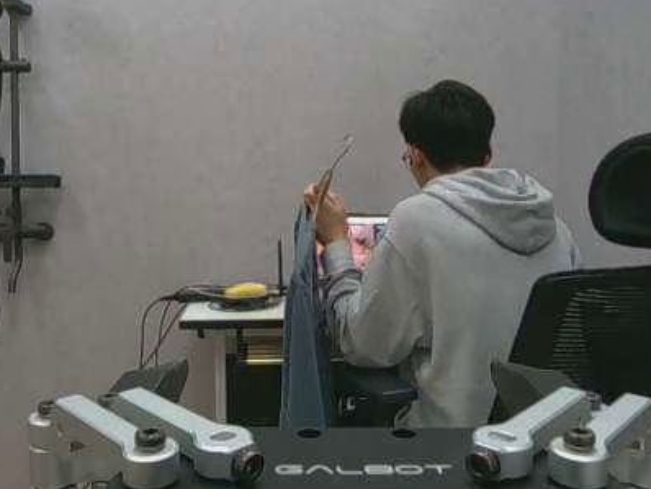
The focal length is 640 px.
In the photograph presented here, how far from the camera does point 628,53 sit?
1.81 metres

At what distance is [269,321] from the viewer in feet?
5.40

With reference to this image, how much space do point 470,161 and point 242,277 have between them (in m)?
1.05

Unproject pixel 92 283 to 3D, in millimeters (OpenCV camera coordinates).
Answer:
(-769, 129, 2107)

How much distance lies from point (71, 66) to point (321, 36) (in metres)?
0.83

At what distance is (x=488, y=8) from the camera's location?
2.18 meters

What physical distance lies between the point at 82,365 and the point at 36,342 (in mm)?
167

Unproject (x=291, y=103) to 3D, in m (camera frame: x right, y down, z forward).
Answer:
(-0.110, -0.472, 2.135)

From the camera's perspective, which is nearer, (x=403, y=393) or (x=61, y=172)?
(x=403, y=393)

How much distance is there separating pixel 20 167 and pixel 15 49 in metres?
0.38

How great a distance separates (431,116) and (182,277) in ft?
3.76

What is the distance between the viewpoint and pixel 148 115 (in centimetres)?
208.9

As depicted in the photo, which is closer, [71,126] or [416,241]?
[416,241]

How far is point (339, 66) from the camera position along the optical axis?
2142mm

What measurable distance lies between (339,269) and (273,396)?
0.78m

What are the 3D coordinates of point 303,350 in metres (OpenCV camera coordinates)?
(-0.039, 0.193, 1.174)

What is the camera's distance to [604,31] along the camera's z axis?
1.93 m

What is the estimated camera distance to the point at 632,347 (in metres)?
0.96

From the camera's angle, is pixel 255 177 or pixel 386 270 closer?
pixel 386 270

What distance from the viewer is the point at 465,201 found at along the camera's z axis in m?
1.18

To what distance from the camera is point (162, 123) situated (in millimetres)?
2096
